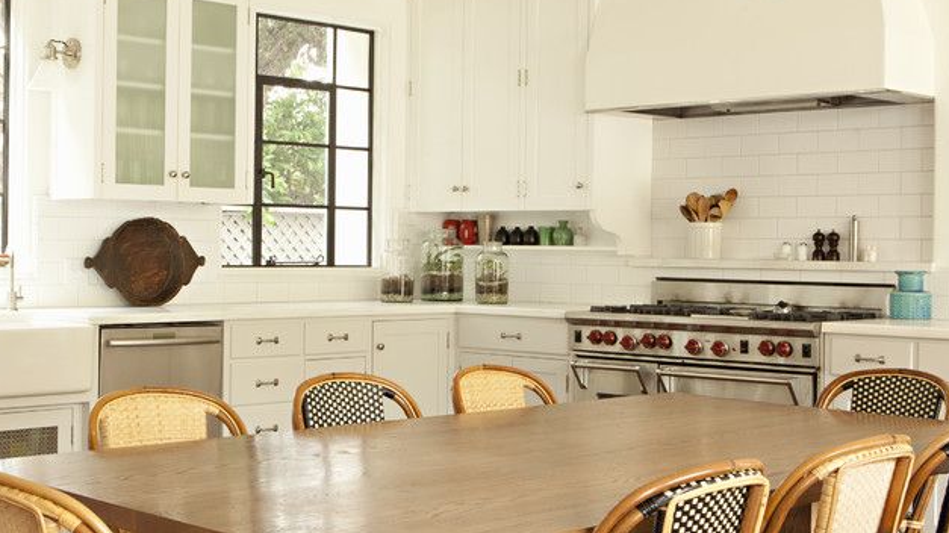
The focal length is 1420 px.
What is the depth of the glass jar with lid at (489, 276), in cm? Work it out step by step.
Edges: (492, 241), (491, 304)
Actual size: about 34.6 cm
Apparent size = sqrt((492 - 491)^2 + (304 - 241)^2) = 63 px
Distance = focal length * actual size / apparent size = 1420 * 34.6 / 63 = 779.9 cm
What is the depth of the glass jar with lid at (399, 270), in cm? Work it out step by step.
Edges: (397, 245), (397, 303)
Actual size: about 32.1 cm
Apparent size = 303 - 245 = 58 px
Distance = focal length * actual size / apparent size = 1420 * 32.1 / 58 = 785.9 cm
